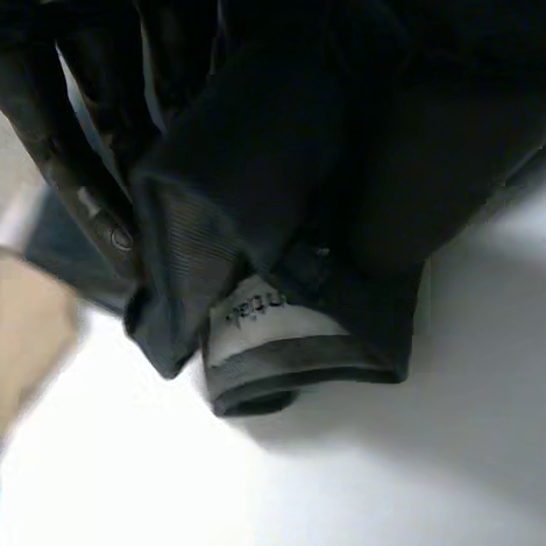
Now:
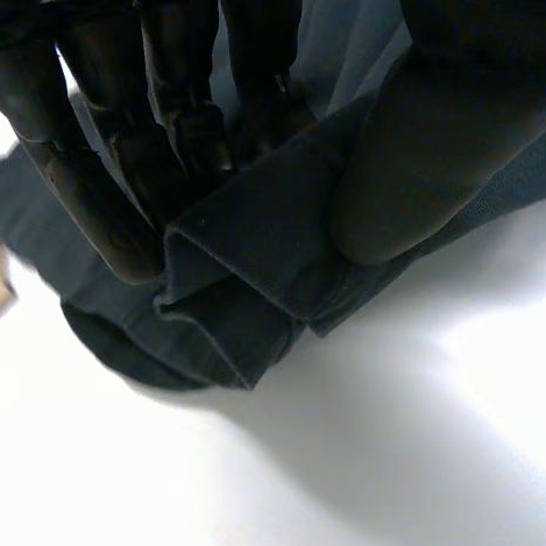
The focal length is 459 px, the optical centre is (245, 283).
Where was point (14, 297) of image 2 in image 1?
[81, 332]
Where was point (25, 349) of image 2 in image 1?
[91, 400]
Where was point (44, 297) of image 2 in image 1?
[114, 329]
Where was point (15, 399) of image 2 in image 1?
[79, 471]
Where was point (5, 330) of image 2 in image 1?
[70, 374]
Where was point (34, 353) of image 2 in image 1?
[102, 404]
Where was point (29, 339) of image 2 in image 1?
[97, 385]
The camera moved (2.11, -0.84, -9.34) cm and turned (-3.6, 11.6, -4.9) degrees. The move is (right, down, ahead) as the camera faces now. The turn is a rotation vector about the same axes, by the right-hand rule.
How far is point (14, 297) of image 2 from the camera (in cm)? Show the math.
Match in image 1: (81, 332)
Lens distortion: small
Without the rotation = (81, 332) rotated by (3.6, -11.6, 4.9) degrees = (-35, 287)
Disparity in x = -35 - 14 = -49 px
Pixels from centre = -35 - 245 = -280 px
Depth = (focal length × move right - pixels from centre × move ahead) / disparity = (459 × 2.11 - (-280) × (-9.34)) / (-49) = (968.49 - 2615.2) / (-49) = -1646.71 / (-49) = 33.6 cm
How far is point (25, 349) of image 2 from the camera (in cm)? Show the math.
Match in image 1: (91, 400)
Lens distortion: small
Without the rotation = (91, 400) rotated by (3.6, -11.6, 4.9) degrees = (-28, 361)
Disparity in x = -28 - 25 = -53 px
Pixels from centre = -28 - 245 = -273 px
Depth = (focal length × move right - pixels from centre × move ahead) / disparity = (459 × 2.11 - (-273) × (-9.34)) / (-53) = (968.49 - 2549.82) / (-53) = -1581.33 / (-53) = 29.8 cm
